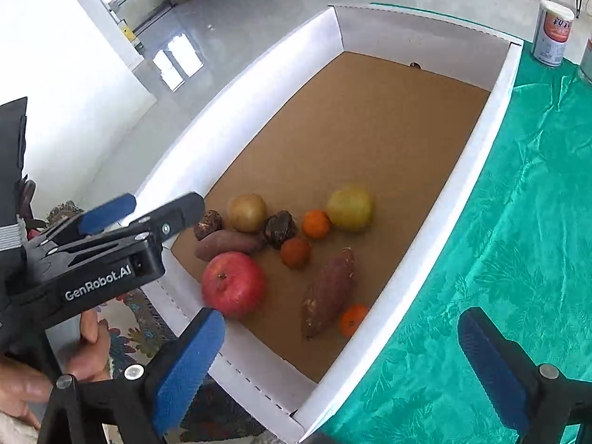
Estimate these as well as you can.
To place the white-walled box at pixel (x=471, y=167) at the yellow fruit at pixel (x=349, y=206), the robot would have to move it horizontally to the left in the image.
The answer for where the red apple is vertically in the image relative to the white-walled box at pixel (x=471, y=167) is down.
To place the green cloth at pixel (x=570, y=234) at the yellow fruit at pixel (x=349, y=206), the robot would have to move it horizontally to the left in the image.
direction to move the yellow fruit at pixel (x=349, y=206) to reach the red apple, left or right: left
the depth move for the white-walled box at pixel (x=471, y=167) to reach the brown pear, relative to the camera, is farther
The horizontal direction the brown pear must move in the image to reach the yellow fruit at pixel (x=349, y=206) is right.
